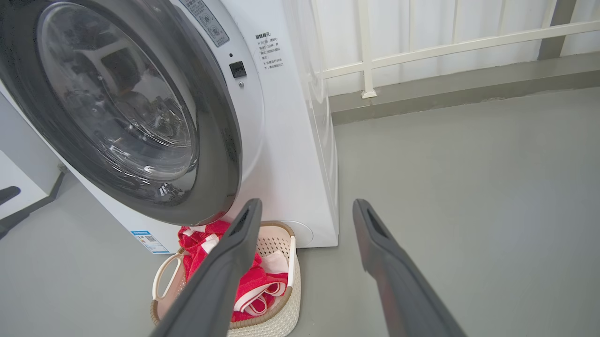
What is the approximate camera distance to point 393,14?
39.71 inches

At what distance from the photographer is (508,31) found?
0.982 m

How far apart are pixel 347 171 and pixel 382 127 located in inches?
12.97

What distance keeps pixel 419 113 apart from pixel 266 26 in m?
0.937

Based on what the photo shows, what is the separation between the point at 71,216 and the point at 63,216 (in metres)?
0.073

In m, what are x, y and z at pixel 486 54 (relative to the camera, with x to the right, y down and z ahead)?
(0.905, -0.543, 1.082)

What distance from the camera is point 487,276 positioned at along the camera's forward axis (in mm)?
444

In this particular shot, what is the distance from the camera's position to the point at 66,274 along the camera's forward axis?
0.757 meters

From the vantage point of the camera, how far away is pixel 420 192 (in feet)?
2.194

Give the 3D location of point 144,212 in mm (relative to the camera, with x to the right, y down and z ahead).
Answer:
(-334, 100, 493)

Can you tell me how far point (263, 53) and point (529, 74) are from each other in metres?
1.200

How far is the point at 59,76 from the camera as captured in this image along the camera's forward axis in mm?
387

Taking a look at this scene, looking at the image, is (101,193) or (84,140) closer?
(84,140)

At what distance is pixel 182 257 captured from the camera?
52.4 cm

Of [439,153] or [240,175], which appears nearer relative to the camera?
[240,175]

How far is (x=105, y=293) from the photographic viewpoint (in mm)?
653

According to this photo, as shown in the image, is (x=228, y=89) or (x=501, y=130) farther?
(x=501, y=130)

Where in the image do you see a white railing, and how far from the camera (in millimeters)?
(365, 46), 1038 millimeters
